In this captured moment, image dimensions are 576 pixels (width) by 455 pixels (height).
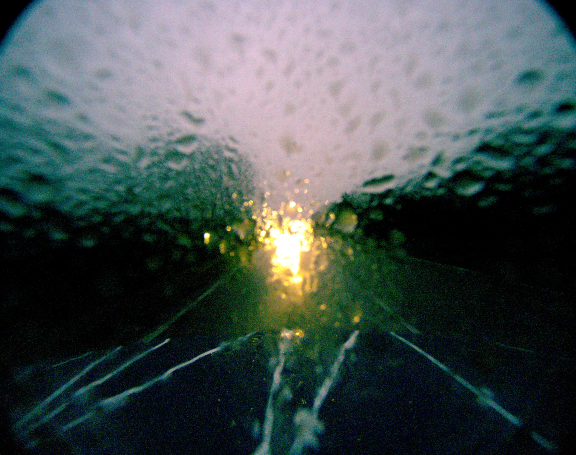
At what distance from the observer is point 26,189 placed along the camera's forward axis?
17.3 m

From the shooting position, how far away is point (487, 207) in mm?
10837

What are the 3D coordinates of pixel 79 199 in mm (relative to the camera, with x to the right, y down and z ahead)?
(-22076, -3164, 21337)

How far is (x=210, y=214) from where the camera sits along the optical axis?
43.0 metres

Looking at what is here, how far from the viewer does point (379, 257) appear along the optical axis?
10659 millimetres

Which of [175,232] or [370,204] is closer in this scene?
[370,204]

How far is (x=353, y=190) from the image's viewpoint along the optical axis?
40.0m

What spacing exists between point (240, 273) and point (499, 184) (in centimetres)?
1508

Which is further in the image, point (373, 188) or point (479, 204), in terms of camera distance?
point (373, 188)

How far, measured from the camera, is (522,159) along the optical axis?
30.6 ft

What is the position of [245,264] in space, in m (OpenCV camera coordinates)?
(-2.04, 1.66, 9.53)

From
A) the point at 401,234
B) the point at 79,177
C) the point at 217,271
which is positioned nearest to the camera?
the point at 217,271

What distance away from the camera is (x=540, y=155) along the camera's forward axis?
8.90 m

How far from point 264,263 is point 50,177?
23.0 metres

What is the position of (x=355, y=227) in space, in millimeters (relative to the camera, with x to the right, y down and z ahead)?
(10742, -421, 32605)

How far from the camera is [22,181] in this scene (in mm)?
17254

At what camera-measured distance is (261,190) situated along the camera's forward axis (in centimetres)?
4200

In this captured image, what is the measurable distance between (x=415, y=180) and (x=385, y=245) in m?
6.44

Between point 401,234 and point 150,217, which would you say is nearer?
point 401,234

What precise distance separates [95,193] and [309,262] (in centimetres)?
2996

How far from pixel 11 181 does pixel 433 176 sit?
3774 cm

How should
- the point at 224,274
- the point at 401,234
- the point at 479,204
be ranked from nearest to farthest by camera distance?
the point at 224,274
the point at 479,204
the point at 401,234

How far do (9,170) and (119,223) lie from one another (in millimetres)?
9172
